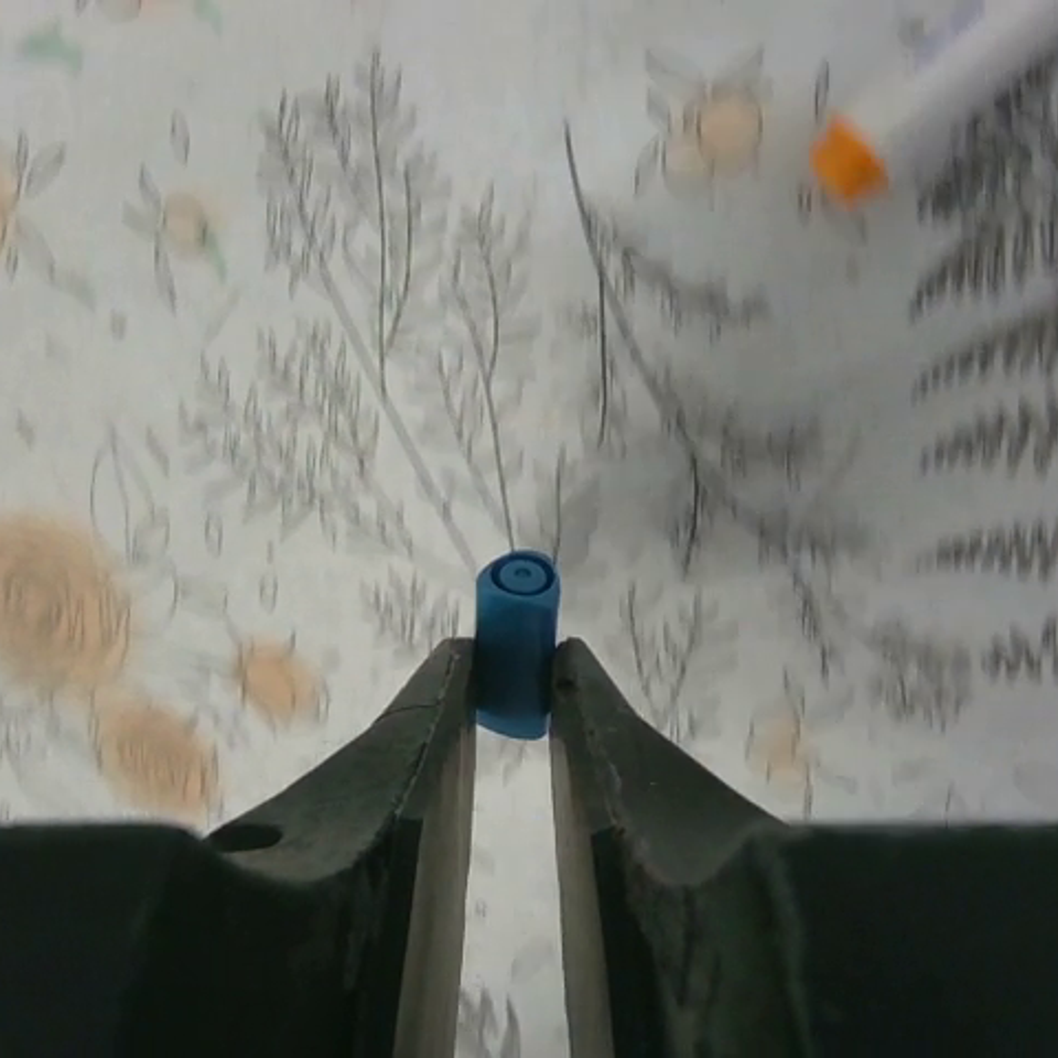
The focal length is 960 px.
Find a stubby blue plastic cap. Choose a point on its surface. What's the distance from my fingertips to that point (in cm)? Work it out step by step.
Where the fingertips would meet: pixel (513, 657), depth ≈ 14.9 cm
Stubby blue plastic cap: pixel (514, 629), depth ≈ 13.6 cm
Ahead = object depth − fingertip depth = 13.6 − 14.9 = -1.3 cm
Right of the fingertips ≈ 0.0 cm
Down from the fingertips ≈ -0.6 cm
Total distance = √(ahead² + right² + down²) = √((-1.3)² + 0.0² + (-0.6)²) = 1.4 cm
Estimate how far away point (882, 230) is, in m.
0.146
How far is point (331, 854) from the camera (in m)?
0.068
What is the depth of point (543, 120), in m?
0.150
